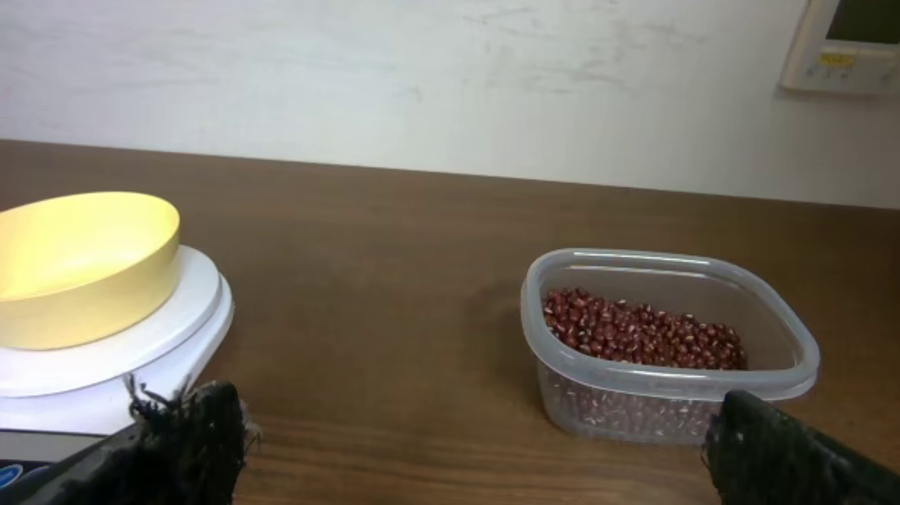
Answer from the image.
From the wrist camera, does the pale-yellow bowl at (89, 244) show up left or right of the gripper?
My answer: left.

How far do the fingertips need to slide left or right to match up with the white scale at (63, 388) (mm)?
That's 225 mm left.

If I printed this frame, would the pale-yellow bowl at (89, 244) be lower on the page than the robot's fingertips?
No.

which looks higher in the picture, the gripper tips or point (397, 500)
The gripper tips are higher in the picture.

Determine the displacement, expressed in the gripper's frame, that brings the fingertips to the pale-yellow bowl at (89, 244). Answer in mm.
Go 268 mm left, 75 mm down and 223 mm forward.

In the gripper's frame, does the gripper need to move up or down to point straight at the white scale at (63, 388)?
In the gripper's own frame, pointing straight at the white scale at (63, 388) requires the gripper to move down.

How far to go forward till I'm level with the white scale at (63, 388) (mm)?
130 mm forward.

